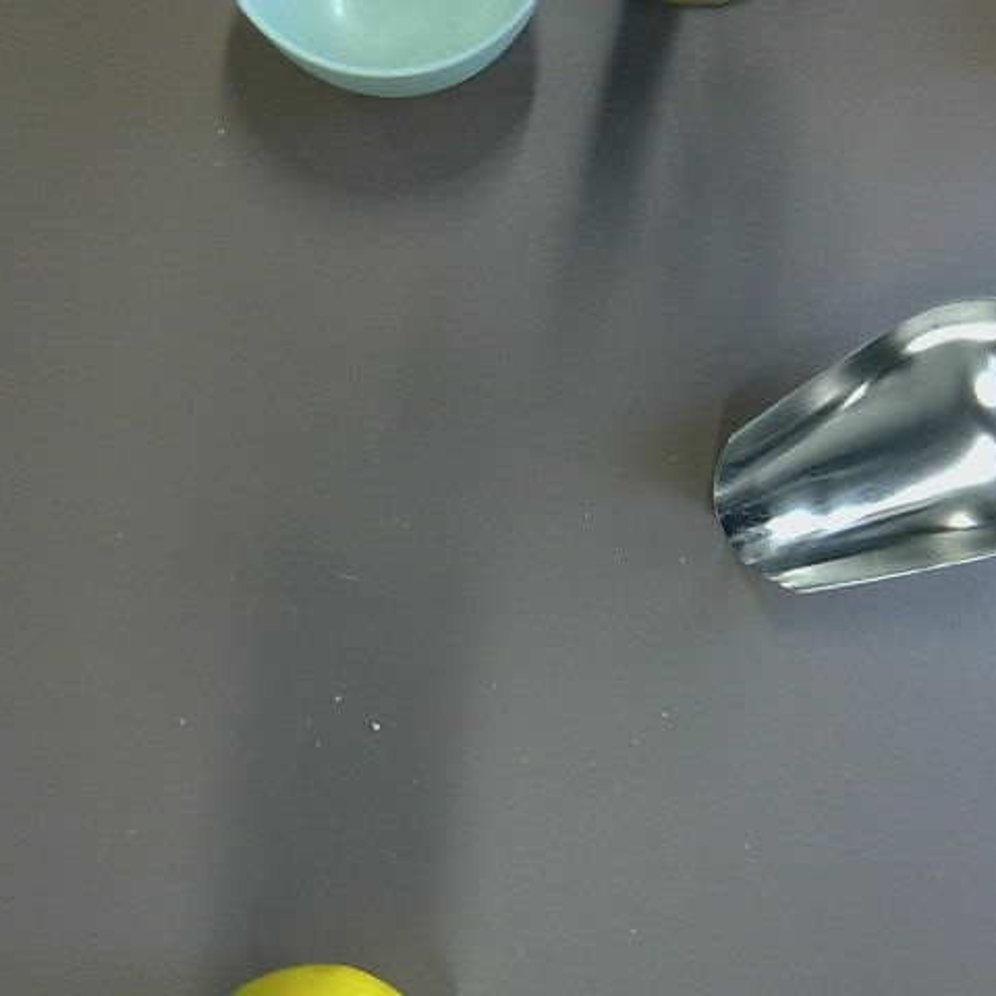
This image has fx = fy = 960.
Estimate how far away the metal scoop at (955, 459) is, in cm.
38.1
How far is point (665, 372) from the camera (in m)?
0.41
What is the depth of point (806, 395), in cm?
39.0
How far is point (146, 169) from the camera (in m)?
0.42
